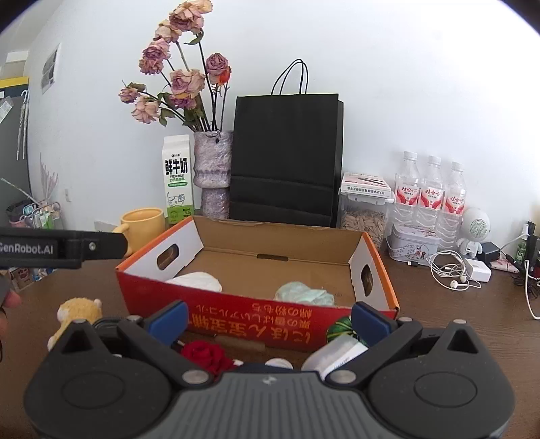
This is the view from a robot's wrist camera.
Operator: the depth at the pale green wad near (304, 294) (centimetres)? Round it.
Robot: About 27 centimetres.
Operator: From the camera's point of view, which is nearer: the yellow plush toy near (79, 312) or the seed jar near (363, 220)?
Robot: The yellow plush toy.
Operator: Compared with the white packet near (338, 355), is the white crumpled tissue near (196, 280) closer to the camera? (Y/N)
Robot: N.
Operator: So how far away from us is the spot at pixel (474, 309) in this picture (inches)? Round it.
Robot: About 12 inches.
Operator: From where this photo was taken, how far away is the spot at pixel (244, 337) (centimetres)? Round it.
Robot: About 27 centimetres.
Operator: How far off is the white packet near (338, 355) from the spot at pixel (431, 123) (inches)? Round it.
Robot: About 22 inches.
